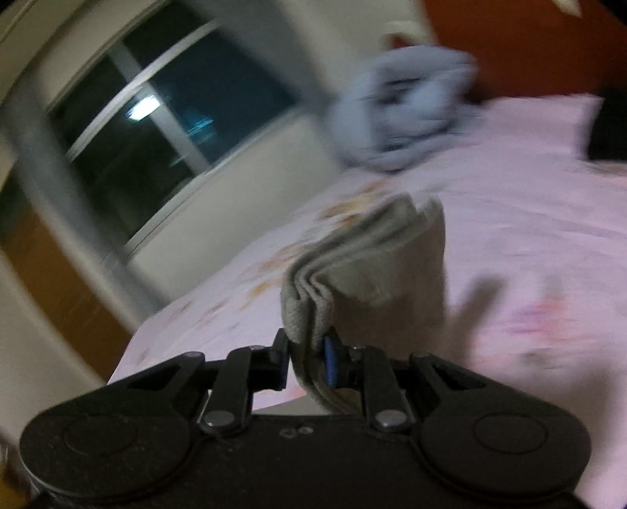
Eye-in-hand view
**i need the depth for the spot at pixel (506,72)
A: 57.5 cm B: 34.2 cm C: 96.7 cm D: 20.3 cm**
A: 57.5 cm

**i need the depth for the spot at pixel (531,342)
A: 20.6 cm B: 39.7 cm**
A: 20.6 cm

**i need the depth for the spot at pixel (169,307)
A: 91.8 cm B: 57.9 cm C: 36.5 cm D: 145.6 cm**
D: 145.6 cm

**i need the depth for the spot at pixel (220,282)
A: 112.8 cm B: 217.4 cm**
A: 112.8 cm

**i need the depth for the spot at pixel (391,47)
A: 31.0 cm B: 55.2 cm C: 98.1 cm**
C: 98.1 cm

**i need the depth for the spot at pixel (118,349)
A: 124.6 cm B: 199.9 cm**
B: 199.9 cm

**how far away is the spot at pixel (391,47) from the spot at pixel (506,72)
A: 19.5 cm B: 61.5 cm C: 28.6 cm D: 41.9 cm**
B: 61.5 cm

